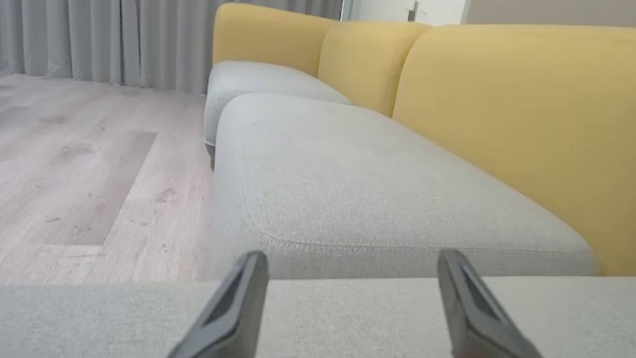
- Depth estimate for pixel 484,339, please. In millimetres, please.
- 74 mm
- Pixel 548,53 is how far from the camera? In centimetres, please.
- 89.0 cm
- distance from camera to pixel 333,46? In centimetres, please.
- 239.3 cm
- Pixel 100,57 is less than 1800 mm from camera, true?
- no
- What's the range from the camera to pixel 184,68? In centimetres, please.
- 333.0 cm
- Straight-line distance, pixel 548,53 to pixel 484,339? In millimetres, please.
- 972 mm
